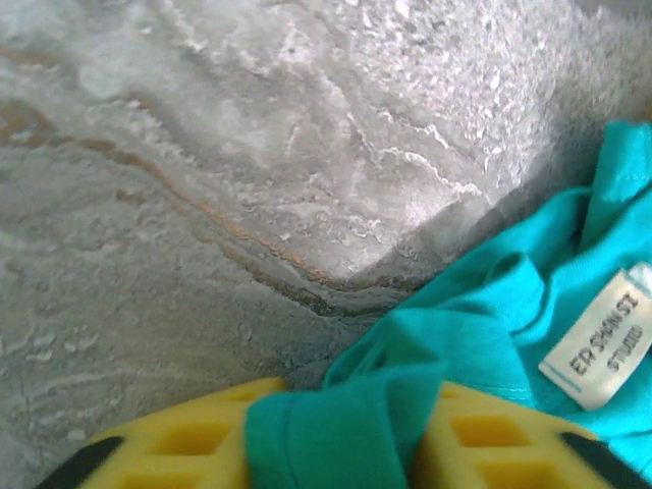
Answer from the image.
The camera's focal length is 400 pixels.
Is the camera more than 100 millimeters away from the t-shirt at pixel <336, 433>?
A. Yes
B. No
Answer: B. No
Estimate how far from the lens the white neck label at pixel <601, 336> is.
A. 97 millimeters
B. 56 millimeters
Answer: A. 97 millimeters
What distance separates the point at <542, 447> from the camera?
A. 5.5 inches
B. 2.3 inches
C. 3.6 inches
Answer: B. 2.3 inches
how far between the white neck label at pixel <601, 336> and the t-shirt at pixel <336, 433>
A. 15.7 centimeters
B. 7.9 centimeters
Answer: B. 7.9 centimeters
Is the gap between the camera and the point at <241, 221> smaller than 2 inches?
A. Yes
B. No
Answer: B. No
